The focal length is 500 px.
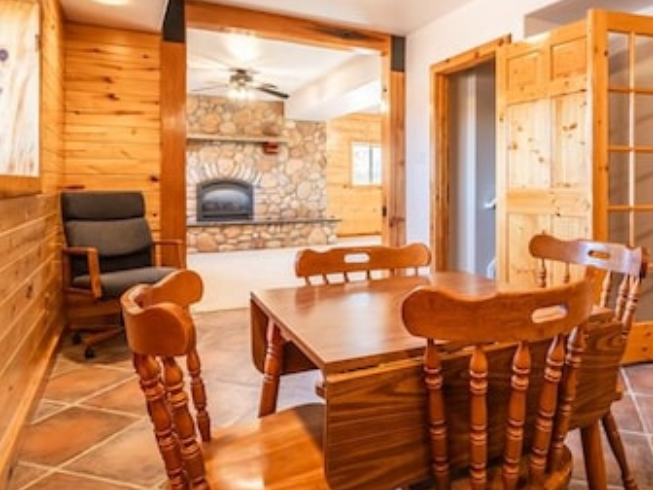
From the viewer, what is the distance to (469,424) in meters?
1.06

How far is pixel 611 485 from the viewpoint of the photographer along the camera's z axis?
175 centimetres

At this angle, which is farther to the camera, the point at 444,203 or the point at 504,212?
the point at 444,203

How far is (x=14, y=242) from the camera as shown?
7.78ft

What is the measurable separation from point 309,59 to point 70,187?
314cm

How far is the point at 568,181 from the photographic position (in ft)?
9.15

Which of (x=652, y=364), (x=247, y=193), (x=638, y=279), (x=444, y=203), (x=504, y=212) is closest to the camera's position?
(x=638, y=279)

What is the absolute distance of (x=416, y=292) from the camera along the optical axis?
2.86 feet

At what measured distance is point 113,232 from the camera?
12.8 feet

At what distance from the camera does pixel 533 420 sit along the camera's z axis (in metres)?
1.13

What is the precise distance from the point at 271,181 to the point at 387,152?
5.02m

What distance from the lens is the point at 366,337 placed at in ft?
3.93

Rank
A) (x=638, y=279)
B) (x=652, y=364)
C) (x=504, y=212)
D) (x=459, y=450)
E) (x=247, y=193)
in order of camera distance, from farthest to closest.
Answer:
(x=247, y=193)
(x=504, y=212)
(x=652, y=364)
(x=638, y=279)
(x=459, y=450)

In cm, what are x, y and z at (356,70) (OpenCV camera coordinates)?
(40, -219, 609)

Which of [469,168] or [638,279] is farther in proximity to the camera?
[469,168]

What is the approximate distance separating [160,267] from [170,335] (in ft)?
10.8

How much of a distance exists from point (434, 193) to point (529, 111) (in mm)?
1363

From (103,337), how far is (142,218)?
35.8 inches

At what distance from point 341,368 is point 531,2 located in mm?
3076

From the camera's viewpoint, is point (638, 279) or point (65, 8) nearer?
point (638, 279)

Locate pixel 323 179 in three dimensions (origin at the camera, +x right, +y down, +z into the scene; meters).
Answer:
(0.02, -1.30, 9.80)

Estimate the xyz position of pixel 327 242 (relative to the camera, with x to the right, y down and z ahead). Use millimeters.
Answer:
(101, -102, 9497)

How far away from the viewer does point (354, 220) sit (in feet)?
33.2
